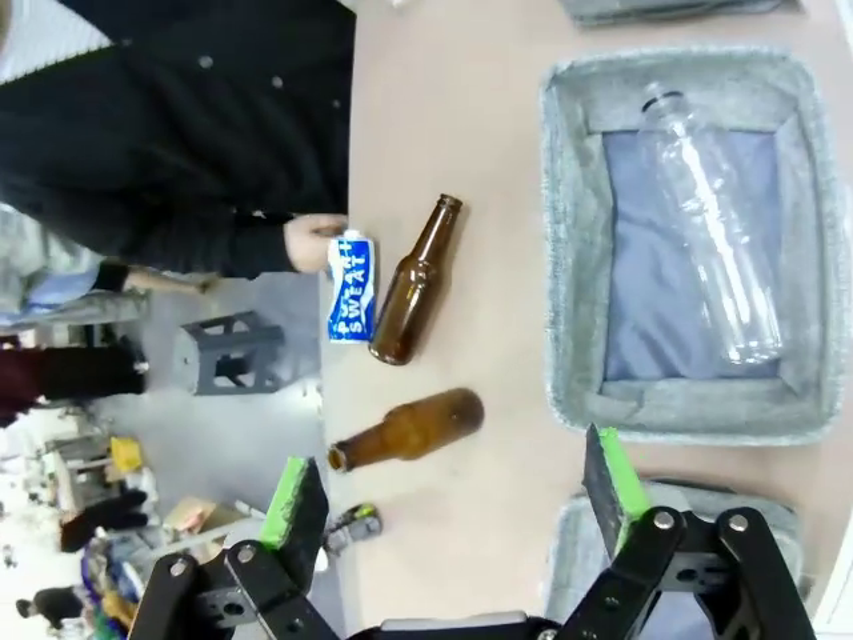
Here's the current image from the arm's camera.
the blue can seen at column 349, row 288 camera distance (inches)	22
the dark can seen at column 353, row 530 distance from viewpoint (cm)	58
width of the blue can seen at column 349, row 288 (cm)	5
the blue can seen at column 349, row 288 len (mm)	132
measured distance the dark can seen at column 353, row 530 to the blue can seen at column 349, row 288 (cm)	31
